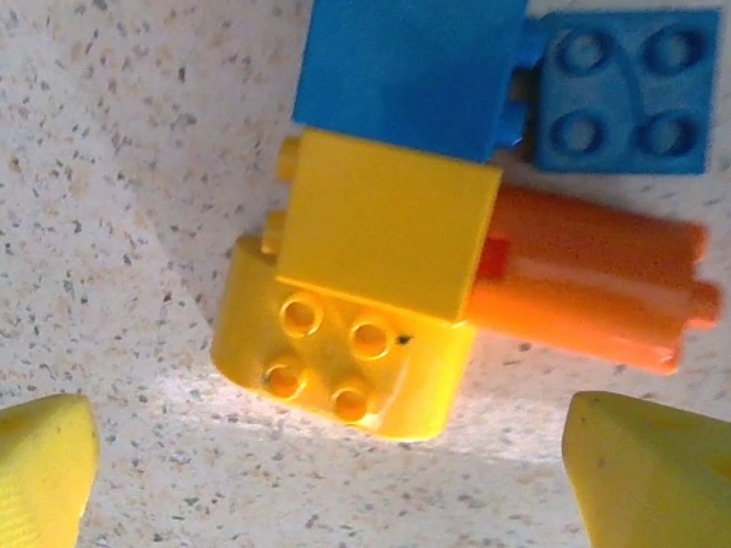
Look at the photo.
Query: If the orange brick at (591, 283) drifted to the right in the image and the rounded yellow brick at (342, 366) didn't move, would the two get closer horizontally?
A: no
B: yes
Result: A
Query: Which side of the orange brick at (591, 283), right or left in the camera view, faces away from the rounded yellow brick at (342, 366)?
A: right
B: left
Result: A
